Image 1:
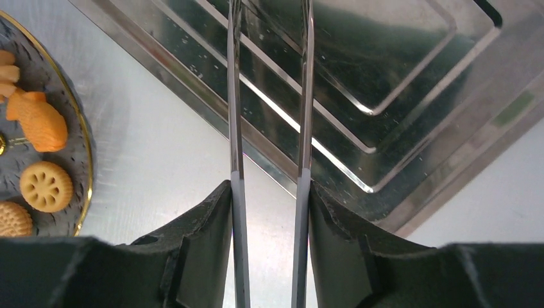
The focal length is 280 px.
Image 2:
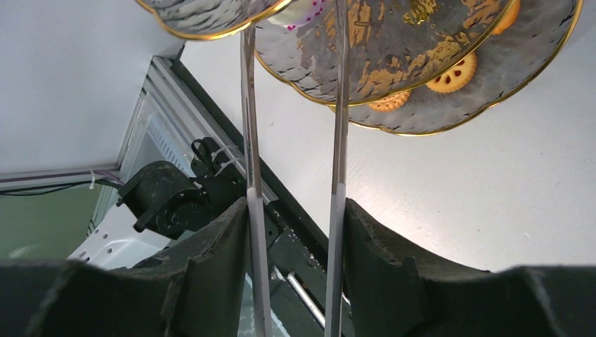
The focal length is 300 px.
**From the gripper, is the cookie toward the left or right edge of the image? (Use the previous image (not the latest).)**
left

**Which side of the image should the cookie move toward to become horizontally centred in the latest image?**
left

